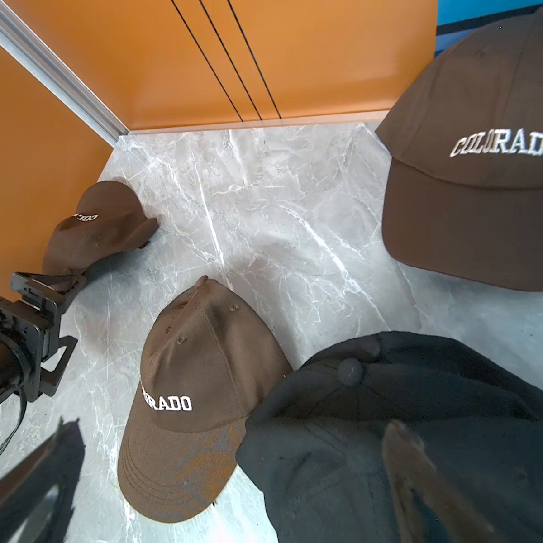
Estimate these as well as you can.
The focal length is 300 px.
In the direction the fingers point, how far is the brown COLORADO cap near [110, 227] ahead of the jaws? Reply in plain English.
The brown COLORADO cap near [110, 227] lies ahead of the gripper tips, along the gripper axis, by 36.5 cm.
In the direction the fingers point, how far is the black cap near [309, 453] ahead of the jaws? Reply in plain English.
The black cap near [309, 453] lies ahead of the gripper tips, along the gripper axis, by 3.7 cm.
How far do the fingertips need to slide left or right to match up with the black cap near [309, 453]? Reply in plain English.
I need to move sideways to line up with the black cap near [309, 453], and the move is 3.9 cm right.
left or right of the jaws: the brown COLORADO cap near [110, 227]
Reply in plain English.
To grasp the brown COLORADO cap near [110, 227], the jaws have to slide left.
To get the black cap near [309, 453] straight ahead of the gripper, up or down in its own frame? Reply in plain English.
In the gripper's frame, the vertical direction toward the black cap near [309, 453] is down.
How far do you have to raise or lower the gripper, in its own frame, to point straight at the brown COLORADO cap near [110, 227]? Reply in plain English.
For the arm to point straight at the brown COLORADO cap near [110, 227], its up/down shift in the gripper frame is 6.7 cm down.
